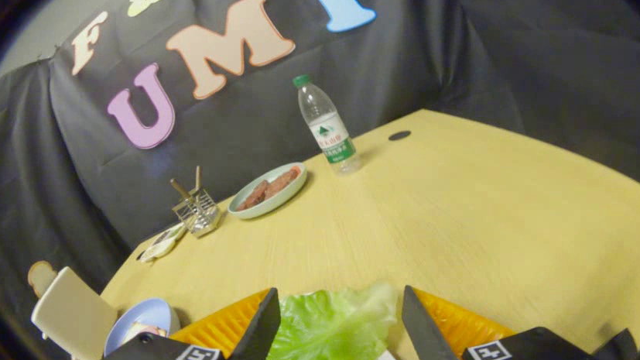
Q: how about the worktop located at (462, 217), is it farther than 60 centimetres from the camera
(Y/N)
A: N
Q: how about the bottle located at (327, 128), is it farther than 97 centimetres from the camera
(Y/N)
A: N
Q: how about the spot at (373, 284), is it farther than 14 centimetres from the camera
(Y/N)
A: Y
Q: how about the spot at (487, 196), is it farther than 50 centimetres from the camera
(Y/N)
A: N
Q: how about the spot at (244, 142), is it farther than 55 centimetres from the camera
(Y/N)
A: Y
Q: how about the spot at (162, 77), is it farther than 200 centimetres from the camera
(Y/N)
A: N
